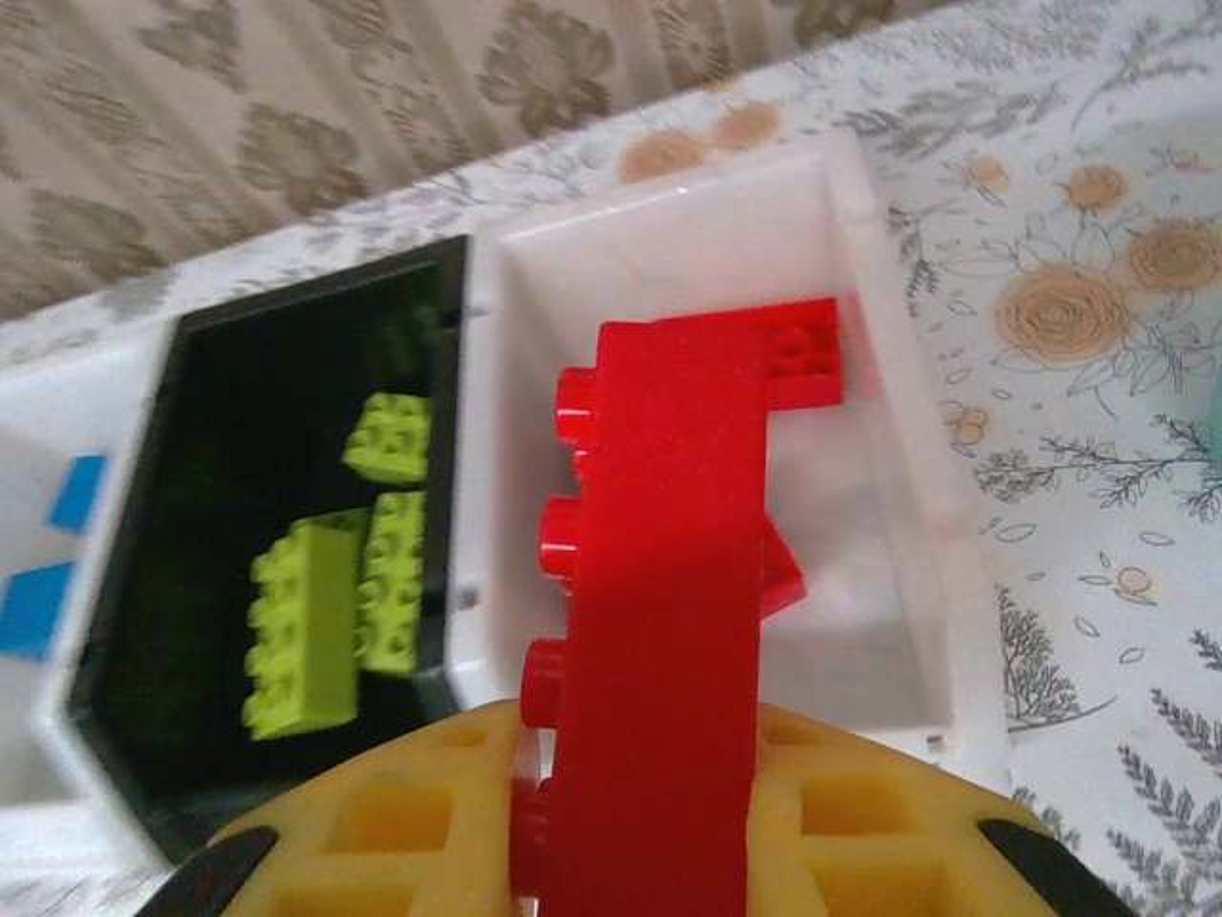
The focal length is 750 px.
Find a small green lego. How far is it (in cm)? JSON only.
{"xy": [388, 593], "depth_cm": 25.7}
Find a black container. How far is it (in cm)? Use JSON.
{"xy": [270, 381], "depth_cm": 28.8}
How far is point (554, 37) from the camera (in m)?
0.346
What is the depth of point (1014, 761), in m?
0.199
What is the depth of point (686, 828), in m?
0.070
